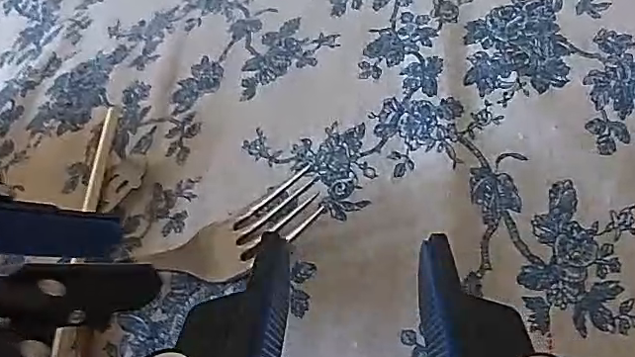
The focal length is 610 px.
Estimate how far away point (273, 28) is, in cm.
30.9
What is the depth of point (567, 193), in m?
0.205
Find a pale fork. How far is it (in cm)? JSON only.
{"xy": [222, 251], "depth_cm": 21.8}
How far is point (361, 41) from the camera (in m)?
0.287
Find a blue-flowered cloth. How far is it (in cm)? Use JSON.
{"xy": [535, 29], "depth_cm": 26.8}
